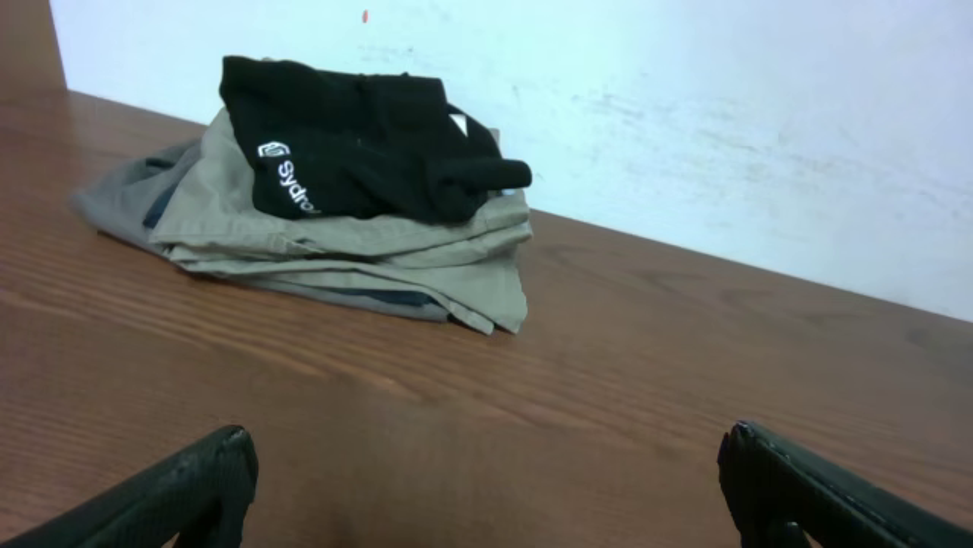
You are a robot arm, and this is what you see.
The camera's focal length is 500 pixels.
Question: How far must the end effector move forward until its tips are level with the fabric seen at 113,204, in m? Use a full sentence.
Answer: The forward distance from the fingertips along the gripper's pointing direction to the fabric seen at 113,204 is 0.283 m.

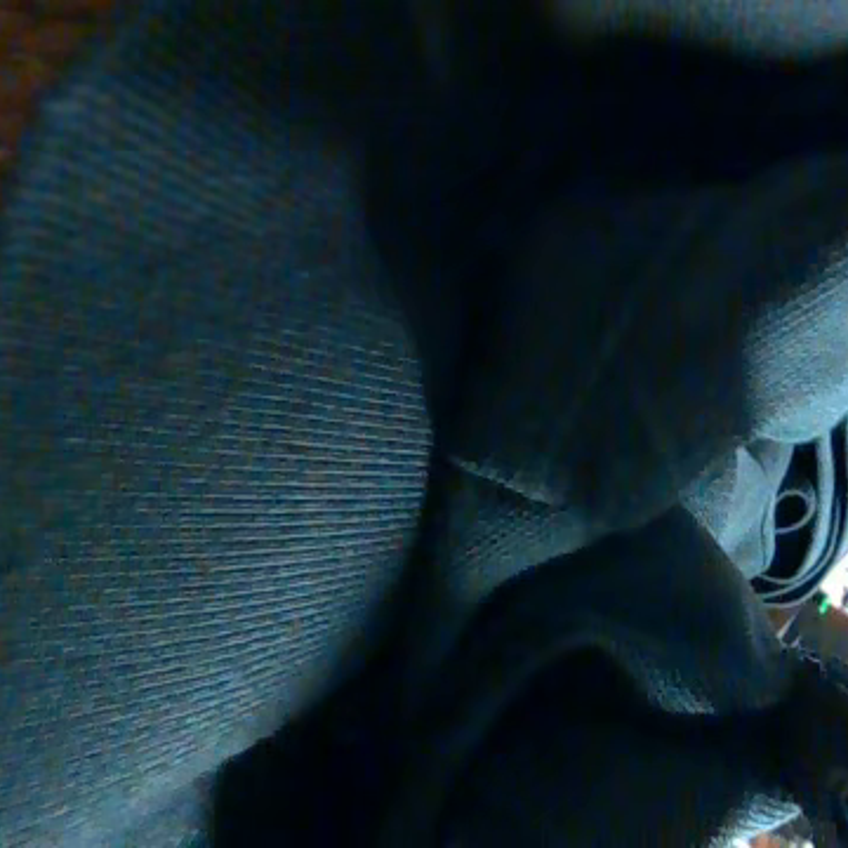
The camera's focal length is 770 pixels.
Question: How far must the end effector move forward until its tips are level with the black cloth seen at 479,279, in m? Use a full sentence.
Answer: The forward distance from the fingertips along the gripper's pointing direction to the black cloth seen at 479,279 is 0.019 m.

